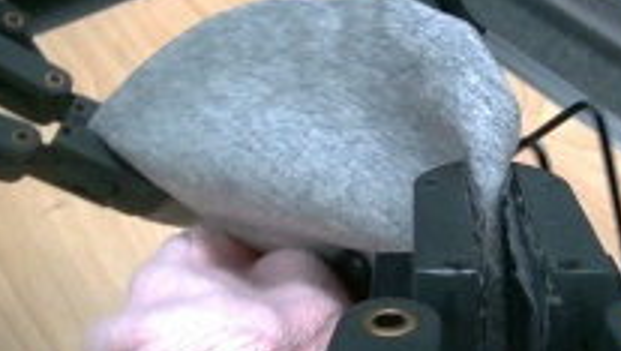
distance from camera to the spot at (100, 262)? Tell me briefly.
It's 15.3 inches away.
Estimate depth: the spot at (91, 289). Tell me briefly.
It's roughly 14.9 inches from the lens.
please estimate depth for the spot at (4, 232)
Tell me briefly.
Close to 16.1 inches.
From the camera, how far is the spot at (595, 46)? Tell me briefly.
It's about 53.8 inches away.
Is the spot at (331, 199) at less than 10 inches from the camera? (yes/no)
yes
need distance the spot at (100, 262) to the spot at (331, 199)
Tell me briefly.
Just about 11.2 inches.
Is the spot at (280, 145) in excess of 11 inches from the lens? (yes/no)
no
